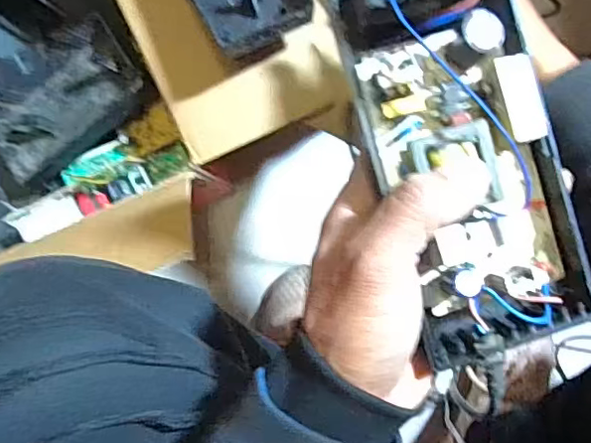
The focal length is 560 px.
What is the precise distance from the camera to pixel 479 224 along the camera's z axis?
251mm

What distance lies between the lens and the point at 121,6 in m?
0.517

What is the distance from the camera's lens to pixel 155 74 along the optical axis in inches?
20.47

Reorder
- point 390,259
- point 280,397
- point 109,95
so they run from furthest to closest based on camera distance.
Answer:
1. point 109,95
2. point 280,397
3. point 390,259

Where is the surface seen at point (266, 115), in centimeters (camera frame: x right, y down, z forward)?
(-2.4, -9.5, 51.0)

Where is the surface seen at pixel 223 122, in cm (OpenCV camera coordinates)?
(-6.1, -8.8, 51.2)

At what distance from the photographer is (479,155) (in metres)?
0.232

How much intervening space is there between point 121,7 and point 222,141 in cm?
14.3

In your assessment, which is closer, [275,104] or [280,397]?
[280,397]

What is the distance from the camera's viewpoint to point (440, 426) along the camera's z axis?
757 millimetres

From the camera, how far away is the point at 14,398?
0.256 metres

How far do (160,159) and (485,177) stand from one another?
0.461 m

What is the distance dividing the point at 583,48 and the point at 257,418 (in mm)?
750

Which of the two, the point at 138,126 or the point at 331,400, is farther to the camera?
the point at 138,126

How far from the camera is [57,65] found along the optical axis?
599mm

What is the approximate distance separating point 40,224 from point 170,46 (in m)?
0.211

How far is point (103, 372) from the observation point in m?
0.272

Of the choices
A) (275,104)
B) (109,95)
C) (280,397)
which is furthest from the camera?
(109,95)

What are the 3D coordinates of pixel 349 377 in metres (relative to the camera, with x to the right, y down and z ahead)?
(0.022, 0.062, 0.219)

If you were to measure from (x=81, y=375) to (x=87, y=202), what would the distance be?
34.9cm

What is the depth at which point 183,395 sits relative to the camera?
11.33 inches

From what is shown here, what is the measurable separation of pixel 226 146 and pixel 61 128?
0.640 ft
